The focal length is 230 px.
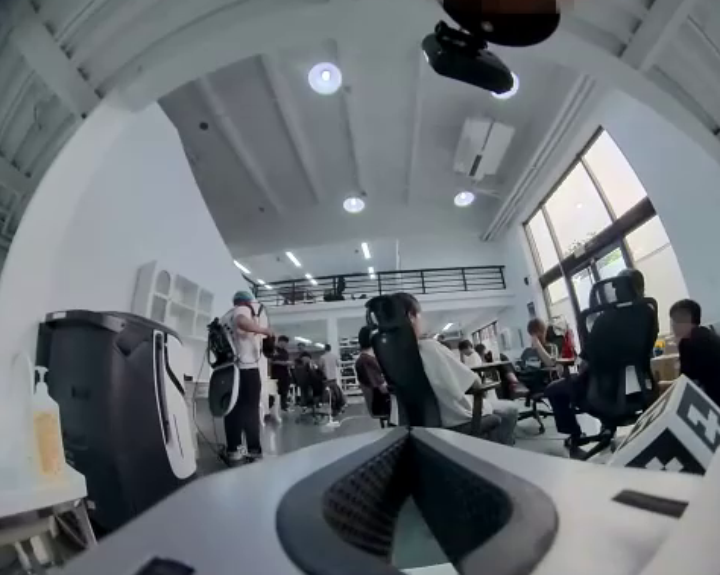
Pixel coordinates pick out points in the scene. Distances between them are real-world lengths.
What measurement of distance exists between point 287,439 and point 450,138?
6.756 meters

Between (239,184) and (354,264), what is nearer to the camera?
(239,184)

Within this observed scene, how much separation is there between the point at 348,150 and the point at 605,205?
5.923 meters

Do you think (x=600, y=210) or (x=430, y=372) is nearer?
(x=430, y=372)

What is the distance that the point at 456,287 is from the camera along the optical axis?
656.8cm

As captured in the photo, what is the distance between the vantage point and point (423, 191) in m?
6.551

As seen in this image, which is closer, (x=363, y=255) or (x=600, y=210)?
(x=600, y=210)

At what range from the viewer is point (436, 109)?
424.9cm

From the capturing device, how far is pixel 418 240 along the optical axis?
724.2 cm

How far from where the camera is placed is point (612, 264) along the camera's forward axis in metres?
2.823

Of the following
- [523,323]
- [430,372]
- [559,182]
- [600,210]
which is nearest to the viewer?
[430,372]

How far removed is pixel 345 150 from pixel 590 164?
5.677 m

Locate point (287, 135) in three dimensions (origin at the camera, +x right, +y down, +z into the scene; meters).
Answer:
(-1.803, -3.591, 5.071)

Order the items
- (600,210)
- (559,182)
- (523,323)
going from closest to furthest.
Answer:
1. (600,210)
2. (559,182)
3. (523,323)

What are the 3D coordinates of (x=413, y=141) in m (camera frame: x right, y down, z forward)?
(1.159, -3.562, 5.046)

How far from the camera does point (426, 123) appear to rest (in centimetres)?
461.6

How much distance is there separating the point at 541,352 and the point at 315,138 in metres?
6.278

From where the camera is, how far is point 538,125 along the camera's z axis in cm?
353.8

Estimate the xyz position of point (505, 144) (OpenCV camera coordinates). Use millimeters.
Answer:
(2989, -3272, 4041)

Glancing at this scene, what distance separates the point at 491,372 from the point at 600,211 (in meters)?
4.403

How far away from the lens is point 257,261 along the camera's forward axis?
8020 mm

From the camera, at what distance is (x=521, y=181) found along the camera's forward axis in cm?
434.6

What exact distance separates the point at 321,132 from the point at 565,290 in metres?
6.857
